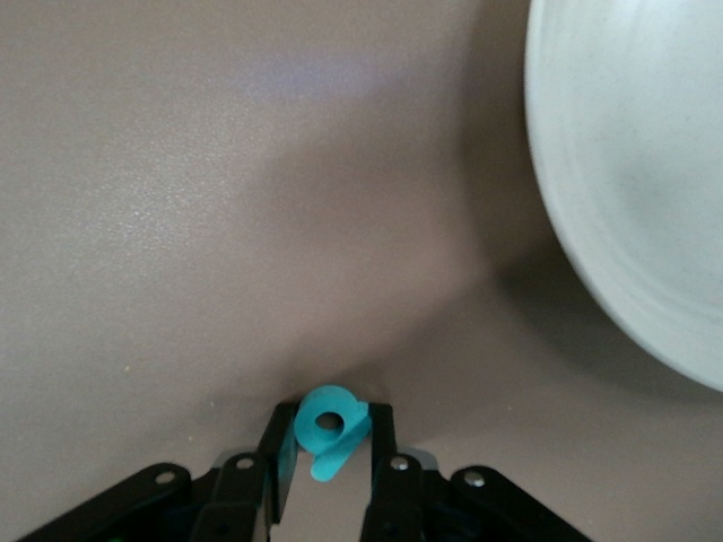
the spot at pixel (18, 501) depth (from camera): 165 millimetres
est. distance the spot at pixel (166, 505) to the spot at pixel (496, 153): 133 millimetres
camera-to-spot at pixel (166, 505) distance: 103 millimetres
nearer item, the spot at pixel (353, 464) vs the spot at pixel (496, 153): the spot at pixel (496, 153)
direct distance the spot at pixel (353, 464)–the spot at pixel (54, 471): 112 millimetres
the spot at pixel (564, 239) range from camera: 119 millimetres
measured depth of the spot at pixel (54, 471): 163 millimetres
